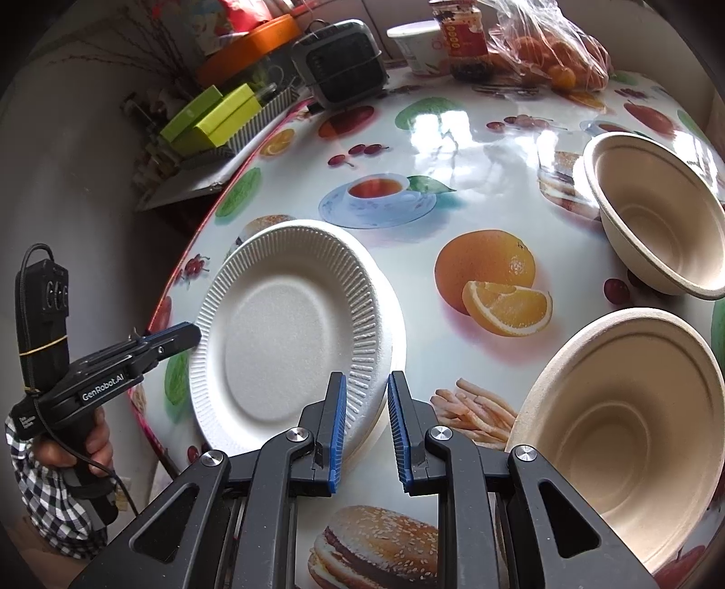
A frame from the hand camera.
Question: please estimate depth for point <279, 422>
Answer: 154 millimetres

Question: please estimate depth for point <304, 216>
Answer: 252 millimetres

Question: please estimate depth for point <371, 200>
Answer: 225 millimetres

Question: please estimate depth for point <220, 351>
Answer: 195 millimetres

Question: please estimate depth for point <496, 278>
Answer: 155 millimetres

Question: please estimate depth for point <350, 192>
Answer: 241 millimetres

